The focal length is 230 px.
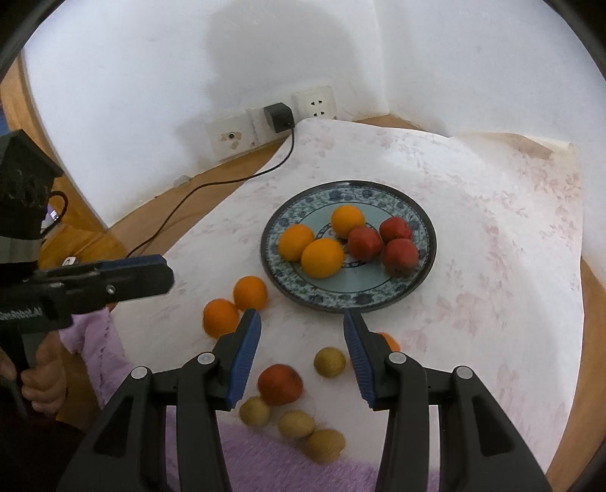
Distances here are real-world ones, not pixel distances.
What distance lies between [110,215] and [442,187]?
0.66 metres

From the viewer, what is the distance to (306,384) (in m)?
0.16

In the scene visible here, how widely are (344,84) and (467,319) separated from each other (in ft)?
1.61

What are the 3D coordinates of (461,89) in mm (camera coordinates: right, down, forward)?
(268, -282, 250)

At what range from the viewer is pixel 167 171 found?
40.7 centimetres

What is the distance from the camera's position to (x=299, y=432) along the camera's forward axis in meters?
0.12

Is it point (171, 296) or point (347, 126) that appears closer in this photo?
point (171, 296)

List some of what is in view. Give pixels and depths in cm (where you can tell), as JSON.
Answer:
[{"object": "fuzzy lilac fabric", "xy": [265, 454]}, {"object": "wooden table", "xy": [212, 193], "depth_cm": 37.1}, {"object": "lone red fruit", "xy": [280, 384], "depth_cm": 13.8}, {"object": "black adapter", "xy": [279, 117], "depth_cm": 35.2}, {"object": "plate", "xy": [424, 273], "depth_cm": 17.7}, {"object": "cloth", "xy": [492, 235], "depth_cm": 20.5}]

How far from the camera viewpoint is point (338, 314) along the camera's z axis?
19.2 centimetres

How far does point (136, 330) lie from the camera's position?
21.7cm

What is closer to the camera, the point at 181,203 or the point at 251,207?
the point at 251,207

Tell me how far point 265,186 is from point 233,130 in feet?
0.57

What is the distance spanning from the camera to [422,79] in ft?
1.03

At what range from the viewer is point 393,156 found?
326mm

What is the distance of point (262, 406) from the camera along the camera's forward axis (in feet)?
0.45

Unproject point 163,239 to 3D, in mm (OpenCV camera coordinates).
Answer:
(-223, -24, 321)

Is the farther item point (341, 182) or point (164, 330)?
point (341, 182)

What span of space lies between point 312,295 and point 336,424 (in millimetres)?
110
